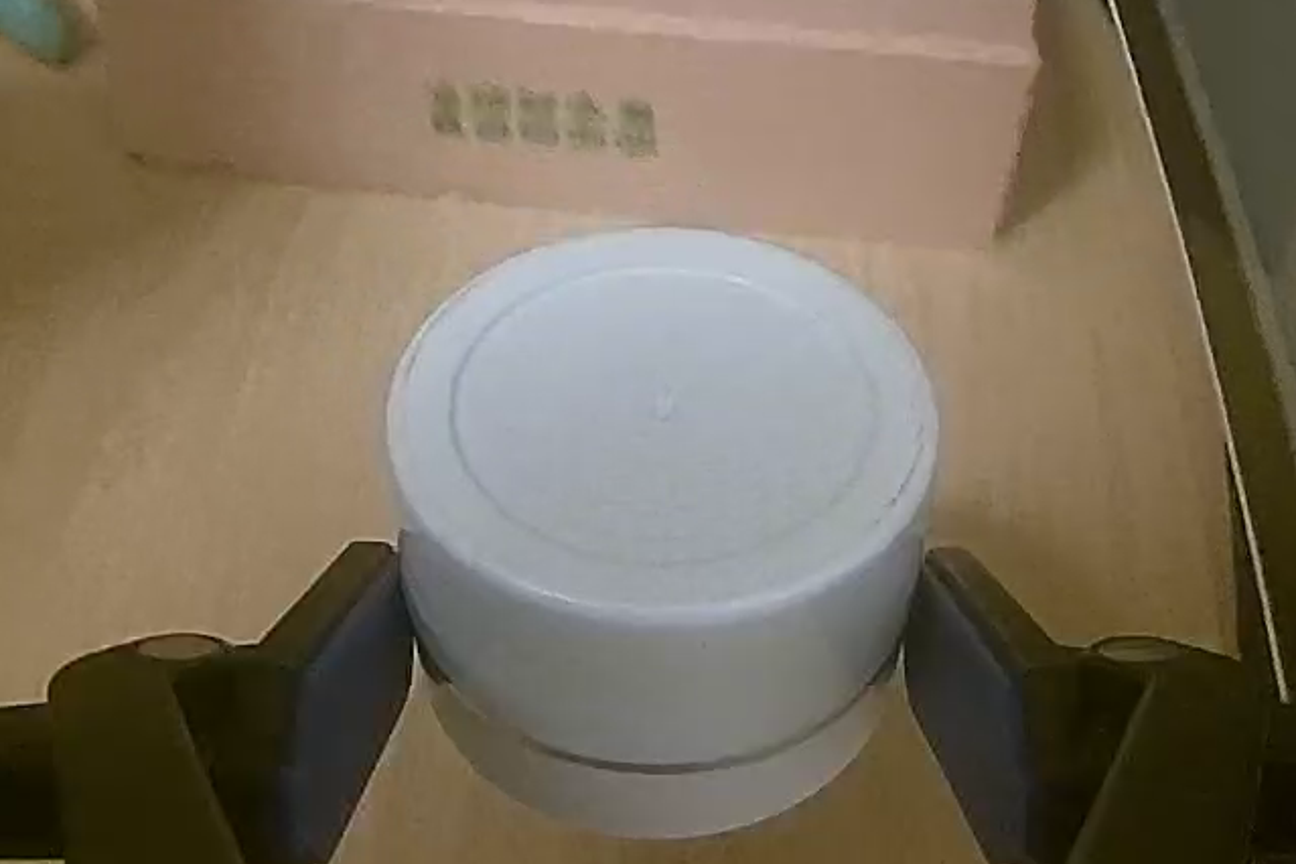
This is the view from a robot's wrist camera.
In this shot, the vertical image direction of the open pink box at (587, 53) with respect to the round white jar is up.
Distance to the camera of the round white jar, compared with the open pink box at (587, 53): closer.
